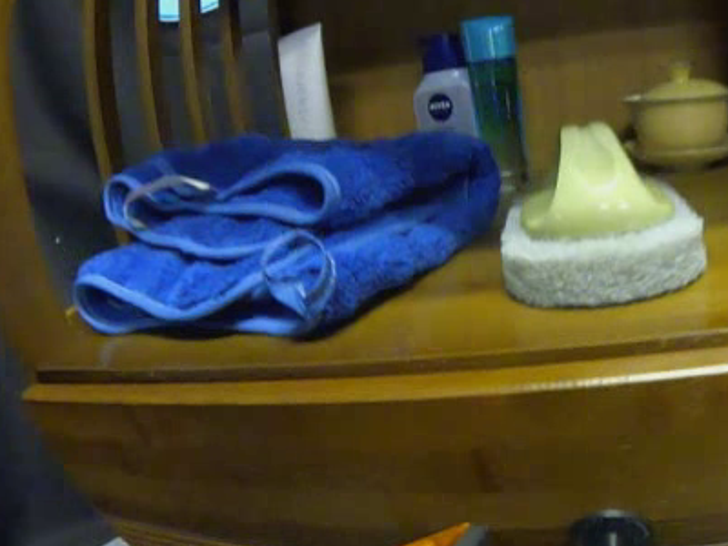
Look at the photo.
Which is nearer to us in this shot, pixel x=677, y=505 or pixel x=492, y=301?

I'd say pixel x=677, y=505.

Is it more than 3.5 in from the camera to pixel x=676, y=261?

yes

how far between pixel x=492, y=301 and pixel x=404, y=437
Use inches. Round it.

They're about 3 in apart.

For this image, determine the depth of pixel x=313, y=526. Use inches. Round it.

Close to 7 in.

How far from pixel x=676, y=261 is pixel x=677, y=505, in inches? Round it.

~4 in

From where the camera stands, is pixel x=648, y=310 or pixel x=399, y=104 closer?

Pixel x=648, y=310 sits closer.

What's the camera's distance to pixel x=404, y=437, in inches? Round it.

Roughly 6 in from the viewpoint.

